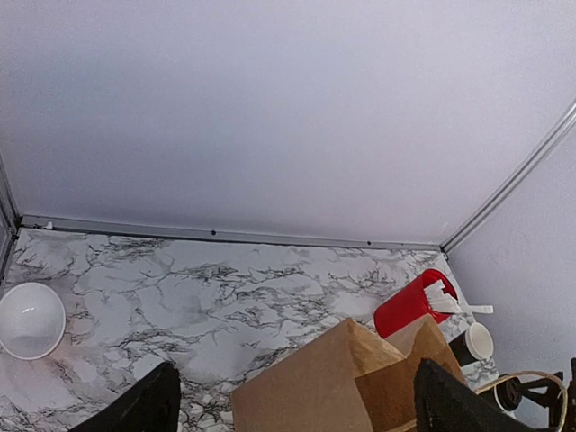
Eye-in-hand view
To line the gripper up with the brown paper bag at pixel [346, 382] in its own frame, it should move 36 millimetres right and 92 millimetres down.
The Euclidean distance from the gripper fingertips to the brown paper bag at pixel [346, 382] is 118 millimetres.
